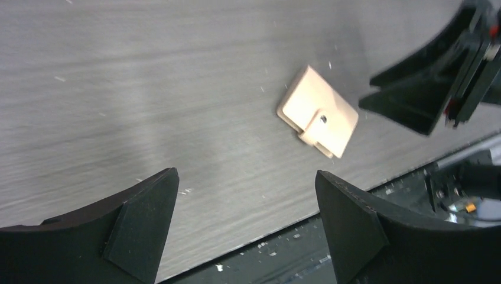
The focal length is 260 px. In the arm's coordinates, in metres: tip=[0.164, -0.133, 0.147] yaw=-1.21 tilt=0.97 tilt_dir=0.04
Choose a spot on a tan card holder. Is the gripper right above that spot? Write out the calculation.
Tan card holder: at (317, 112)
Spot straight below the gripper: (194, 163)
Error right in the image: about 0.145 m
Error up in the image: about 0.060 m
Image right, in the arm's axes = (cos(yaw), sin(yaw)) = (cos(-1.21), sin(-1.21)) = (0.353, -0.936)
Image up, in the arm's axes = (-sin(yaw), cos(yaw)) = (0.936, 0.353)
Move = error right * image right + error up * image up = 0.145 * (0.353, -0.936) + 0.060 * (0.936, 0.353) = (0.107, -0.115) m
Target = tip + move = (0.164, -0.133) + (0.107, -0.115) = (0.271, -0.248) m
Length of the move = sqrt(0.107^2 + (-0.115)^2) = 0.157 m
Lined up (within 0.02 m)? 0.157 >= 0.02, so no
